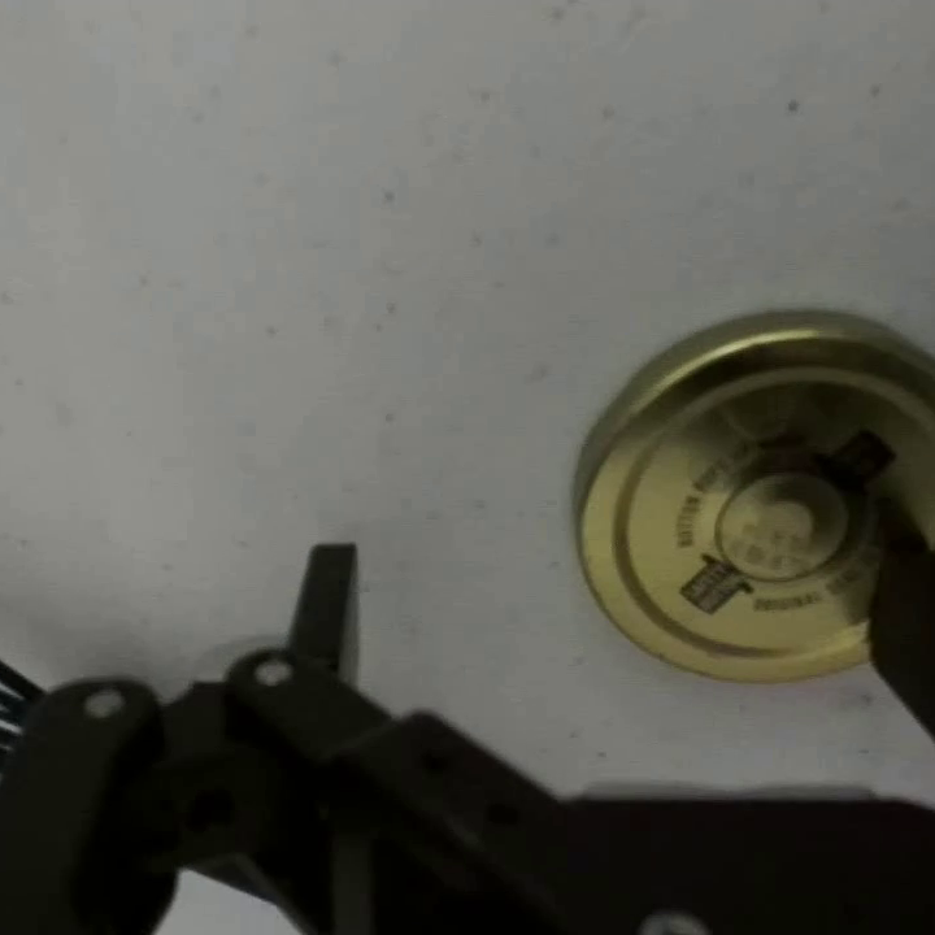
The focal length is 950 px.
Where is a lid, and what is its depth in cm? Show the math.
Pixel: (791, 417)
Edges: (620, 627), (933, 361)
Size in pixels = sqrt((933 - 620)**2 + (627 - 361)**2) = 411 px
Physical size ~ 6.5 cm
Depth = focal length * physical size / size in pixels = 950 * 6.5 / 411 = 15.0 cm
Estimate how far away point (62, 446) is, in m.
0.162
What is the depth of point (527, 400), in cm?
15.4
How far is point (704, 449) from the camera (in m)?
0.149
